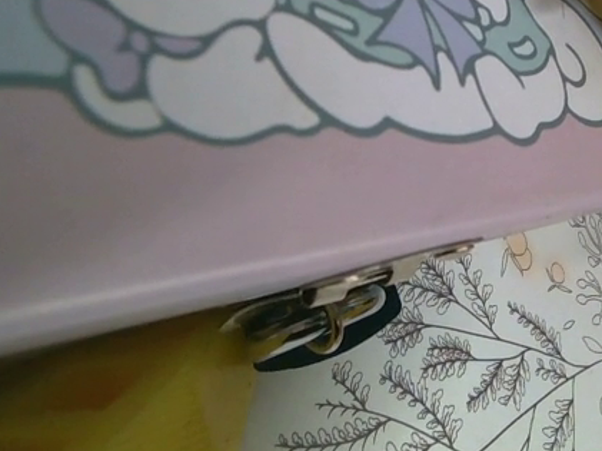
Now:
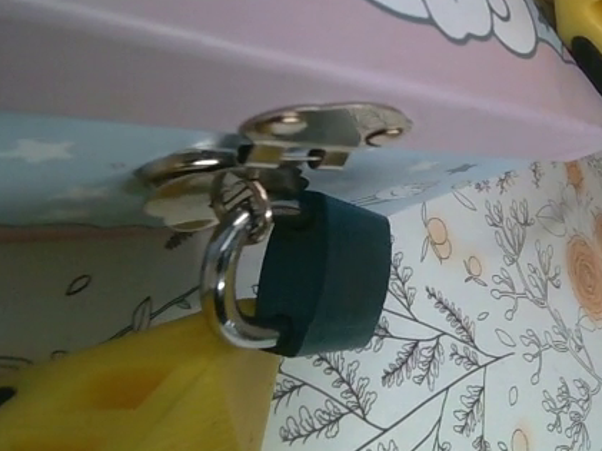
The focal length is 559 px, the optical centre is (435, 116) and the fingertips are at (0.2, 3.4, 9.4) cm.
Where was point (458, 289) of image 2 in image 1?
[541, 300]
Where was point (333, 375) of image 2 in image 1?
[418, 407]
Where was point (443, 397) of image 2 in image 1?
[531, 415]
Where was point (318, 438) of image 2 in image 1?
out of view
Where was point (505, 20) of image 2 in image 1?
[580, 85]
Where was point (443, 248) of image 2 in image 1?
[524, 258]
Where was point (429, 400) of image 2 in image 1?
[516, 420]
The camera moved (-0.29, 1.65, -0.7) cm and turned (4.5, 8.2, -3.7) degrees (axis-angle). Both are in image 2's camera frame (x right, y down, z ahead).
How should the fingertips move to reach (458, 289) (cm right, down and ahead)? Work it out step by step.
In image 1: (541, 300)
Lens distortion: small
Without the rotation = (541, 300) rotated by (-4.5, -8.2, 3.7) degrees = (448, 351)
Parallax in y = 351 - 289 = 62 px
Pixels from centre = 351 - 116 = 235 px
Depth = (focal length * move down - pixels from centre * move ahead) / parallax = (559 * 1.65 - 235 * (-0.7)) / 62 = (922.35 - (-164.5)) / 62 = 1086.85 / 62 = 17.5 cm
Right of the camera = (x - centre x) * depth / focal length = (458 - 435) * 17.5 / 559 = 0.7 cm
Down from the camera = (y - centre y) * depth / focal length = (289 - 116) * 17.5 / 559 = 5.4 cm
From the fingertips = (right, down, depth) - fingertips = (0.7, 5.4, 17.5) - (0.2, 3.4, 9.4) = (0.5, 2.0, 8.1) cm
Would the fingertips close on that exact spot? no
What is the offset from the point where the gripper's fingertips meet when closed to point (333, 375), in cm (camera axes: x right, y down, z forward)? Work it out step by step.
In image 1: (418, 407)
Lens distortion: small
Without the rotation = (418, 407) rotated by (-4.5, -8.2, 3.7) degrees = (313, 467)
Parallax in y = 467 - 375 = 92 px
Pixels from centre = 467 - 116 = 351 px
Depth = (focal length * move down - pixels from centre * move ahead) / parallax = (559 * 1.65 - 351 * (-0.7)) / 92 = (922.35 - (-245.7)) / 92 = 1168.05 / 92 = 12.7 cm
Right of the camera = (x - centre x) * depth / focal length = (333 - 435) * 12.7 / 559 = -2.3 cm
Down from the camera = (y - centre y) * depth / focal length = (375 - 116) * 12.7 / 559 = 5.9 cm
From the fingertips = (right, down, depth) - fingertips = (-2.3, 5.9, 12.7) - (0.2, 3.4, 9.4) = (-2.5, 2.5, 3.3) cm
Would the fingertips close on that exact spot? no
